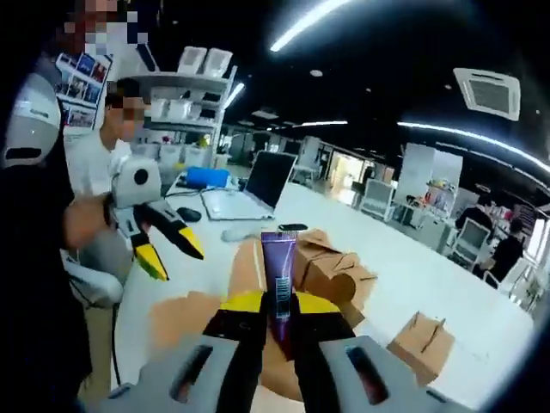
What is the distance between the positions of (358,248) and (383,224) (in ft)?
1.757

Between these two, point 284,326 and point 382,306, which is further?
point 382,306

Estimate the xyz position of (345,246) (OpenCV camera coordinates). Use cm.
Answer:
(23.3, 13.8, 60.2)

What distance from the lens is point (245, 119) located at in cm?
524.2

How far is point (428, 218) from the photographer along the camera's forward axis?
2251 mm

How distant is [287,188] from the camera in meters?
1.484

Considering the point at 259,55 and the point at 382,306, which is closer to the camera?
the point at 382,306

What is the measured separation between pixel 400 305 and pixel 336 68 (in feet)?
10.531

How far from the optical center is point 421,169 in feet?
11.170

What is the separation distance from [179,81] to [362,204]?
315.4cm

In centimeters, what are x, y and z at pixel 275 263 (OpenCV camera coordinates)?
(-0.2, 3.4, 10.7)

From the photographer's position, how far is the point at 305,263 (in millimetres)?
327

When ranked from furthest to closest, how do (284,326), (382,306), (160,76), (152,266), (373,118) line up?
(373,118), (160,76), (382,306), (152,266), (284,326)

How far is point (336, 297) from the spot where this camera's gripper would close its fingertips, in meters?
0.090

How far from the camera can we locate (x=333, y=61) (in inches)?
80.08

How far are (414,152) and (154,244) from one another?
5.270 m

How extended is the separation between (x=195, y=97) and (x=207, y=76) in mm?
1495

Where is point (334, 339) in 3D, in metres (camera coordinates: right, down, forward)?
(0.023, 0.055, 0.058)

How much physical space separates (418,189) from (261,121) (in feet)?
16.121

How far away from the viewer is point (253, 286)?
218mm

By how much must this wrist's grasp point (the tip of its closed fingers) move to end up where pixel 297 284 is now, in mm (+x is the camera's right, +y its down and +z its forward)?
(27, 101, 218)

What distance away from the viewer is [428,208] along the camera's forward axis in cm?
256.1

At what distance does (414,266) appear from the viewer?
51.4 centimetres

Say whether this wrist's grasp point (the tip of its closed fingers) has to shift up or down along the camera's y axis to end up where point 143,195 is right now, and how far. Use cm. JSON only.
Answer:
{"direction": "up", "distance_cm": 7.1}

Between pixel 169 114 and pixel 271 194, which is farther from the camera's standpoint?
pixel 169 114

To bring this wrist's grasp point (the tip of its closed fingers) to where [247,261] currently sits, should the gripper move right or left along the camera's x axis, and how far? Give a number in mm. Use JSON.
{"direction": "left", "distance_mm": 55}

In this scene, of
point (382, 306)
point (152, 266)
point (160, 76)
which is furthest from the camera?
point (160, 76)
